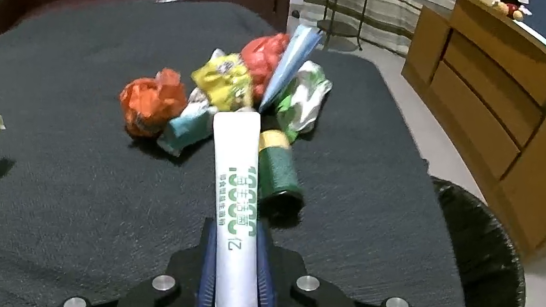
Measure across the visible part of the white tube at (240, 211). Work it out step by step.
Real size ≈ 1.6 cm
Opposite edges: (216, 211), (256, 211)
Size in the image = 256 − 216 = 40 px
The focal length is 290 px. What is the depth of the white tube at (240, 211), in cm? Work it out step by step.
Distance from the camera = focal length × real size / size in the image = 290 × 1.6 / 40 = 11.6 cm
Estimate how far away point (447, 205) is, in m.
0.308
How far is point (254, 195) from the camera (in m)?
0.116
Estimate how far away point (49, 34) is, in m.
0.369
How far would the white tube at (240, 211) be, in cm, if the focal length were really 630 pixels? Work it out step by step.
Distance from the camera = focal length × real size / size in the image = 630 × 1.6 / 40 = 25.2 cm
